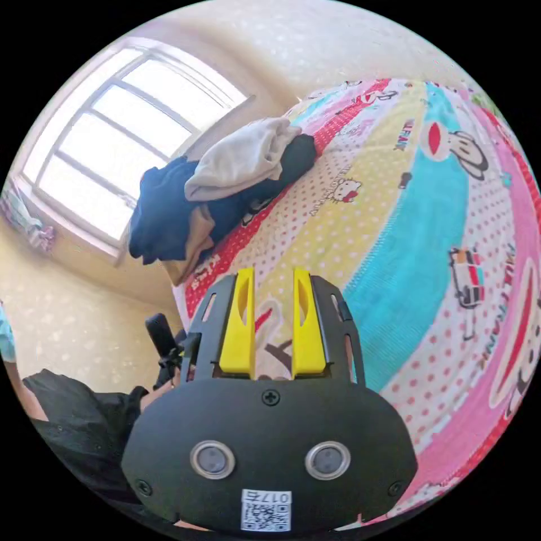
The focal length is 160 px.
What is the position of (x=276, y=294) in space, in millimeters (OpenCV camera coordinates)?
(12, 27, 214)

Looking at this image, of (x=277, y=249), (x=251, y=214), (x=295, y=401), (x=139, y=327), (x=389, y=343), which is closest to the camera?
(x=295, y=401)

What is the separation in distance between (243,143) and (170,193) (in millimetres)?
185

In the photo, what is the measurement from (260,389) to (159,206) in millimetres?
374

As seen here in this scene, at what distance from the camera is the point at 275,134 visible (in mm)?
244

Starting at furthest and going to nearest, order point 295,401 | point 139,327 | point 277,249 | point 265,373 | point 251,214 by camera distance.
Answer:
point 139,327 → point 251,214 → point 277,249 → point 265,373 → point 295,401

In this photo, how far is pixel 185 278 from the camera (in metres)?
0.410

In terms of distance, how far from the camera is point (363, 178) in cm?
19.5

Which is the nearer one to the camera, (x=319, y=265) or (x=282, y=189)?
(x=319, y=265)

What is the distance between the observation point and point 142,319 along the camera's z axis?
3.122 feet

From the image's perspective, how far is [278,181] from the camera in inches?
11.35

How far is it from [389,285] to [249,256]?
23.0cm

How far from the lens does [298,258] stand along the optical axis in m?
0.217

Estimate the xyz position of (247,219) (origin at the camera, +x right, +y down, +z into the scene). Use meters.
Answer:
(-0.050, -0.132, 0.363)

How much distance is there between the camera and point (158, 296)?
120.7 cm

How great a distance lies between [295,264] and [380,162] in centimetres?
23.0

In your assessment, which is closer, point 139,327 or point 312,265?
point 312,265

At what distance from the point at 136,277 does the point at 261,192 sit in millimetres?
1300

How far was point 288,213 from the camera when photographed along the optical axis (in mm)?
271

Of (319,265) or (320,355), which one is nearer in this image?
(320,355)

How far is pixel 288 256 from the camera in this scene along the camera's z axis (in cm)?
22.9

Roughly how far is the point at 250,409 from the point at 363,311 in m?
0.141

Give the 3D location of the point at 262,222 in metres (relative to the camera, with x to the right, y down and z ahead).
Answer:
(-0.010, -0.108, 0.314)
